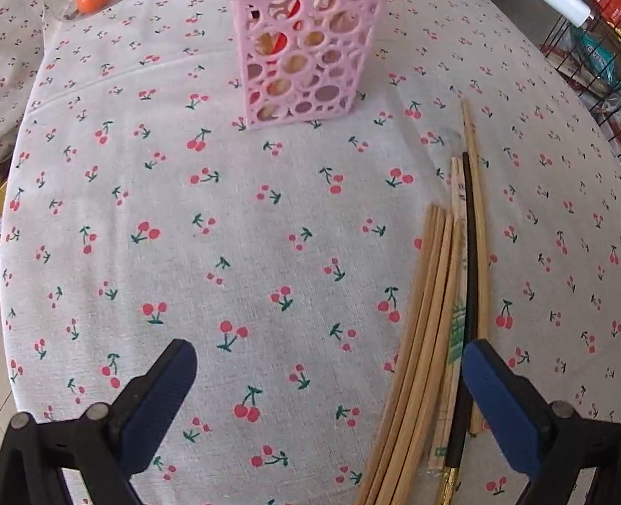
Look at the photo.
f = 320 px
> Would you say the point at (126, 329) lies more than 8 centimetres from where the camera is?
yes
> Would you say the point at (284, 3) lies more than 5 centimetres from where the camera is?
yes
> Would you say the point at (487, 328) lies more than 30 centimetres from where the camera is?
no
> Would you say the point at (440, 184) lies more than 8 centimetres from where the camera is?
yes
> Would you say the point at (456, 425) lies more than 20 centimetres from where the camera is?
no
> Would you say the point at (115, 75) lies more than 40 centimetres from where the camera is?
no
